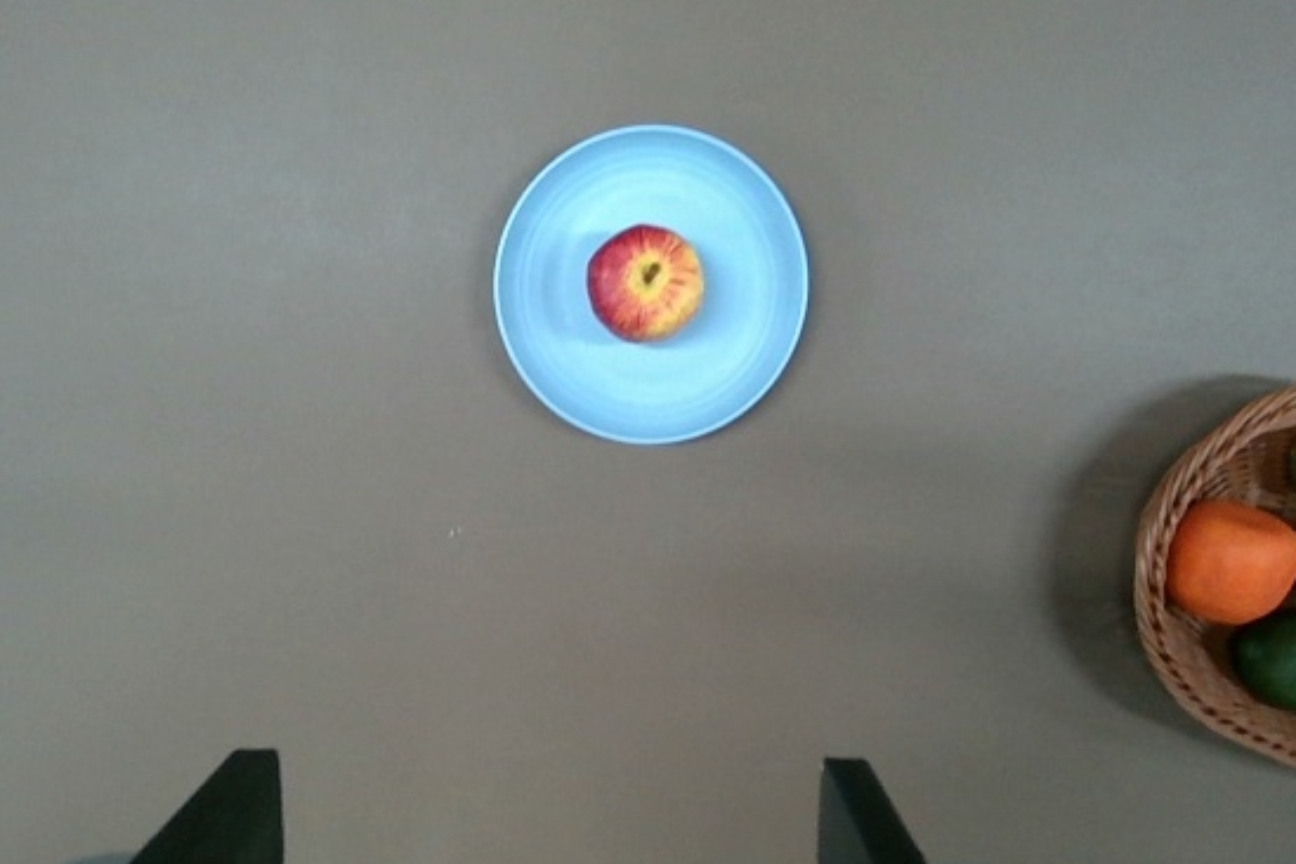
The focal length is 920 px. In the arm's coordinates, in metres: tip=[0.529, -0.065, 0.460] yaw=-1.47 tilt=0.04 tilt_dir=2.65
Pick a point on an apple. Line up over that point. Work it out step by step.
Apple: pixel (648, 284)
Going straight down, the gripper lands at: (610, 473)
Error right in the image: about 0.026 m
Error up in the image: about 0.120 m
Image right, in the arm's axes = (cos(yaw), sin(yaw)) = (cos(-1.47), sin(-1.47)) = (0.101, -0.995)
Image up, in the arm's axes = (-sin(yaw), cos(yaw)) = (0.995, 0.101)
Move = error right * image right + error up * image up = 0.026 * (0.101, -0.995) + 0.120 * (0.995, 0.101) = (0.122, -0.014) m
Goal = tip + move = (0.529, -0.065) + (0.122, -0.014) = (0.651, -0.079) m
Length of the move = sqrt(0.122^2 + (-0.014)^2) = 0.123 m
Lined up to begin with (within 0.02 m)? 0.123 >= 0.02, so no
